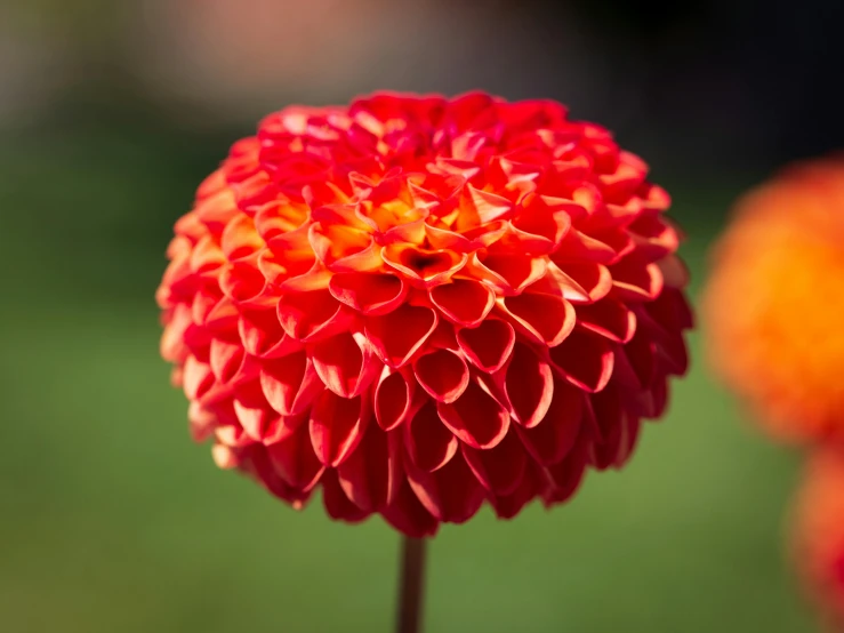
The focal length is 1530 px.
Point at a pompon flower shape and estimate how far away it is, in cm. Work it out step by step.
Location: (423, 304)
Opposite edges: (167, 318), (678, 295)
Apparent size = √((678 − 167)² + (318 − 295)²) = 512 px
True size ≈ 6.3 cm
Distance from the camera = focal length × true size ÷ apparent size = 1530 × 6.3 ÷ 512 = 18.8 cm
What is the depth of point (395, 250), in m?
0.19
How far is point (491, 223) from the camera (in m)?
0.19
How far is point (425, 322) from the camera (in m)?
0.18
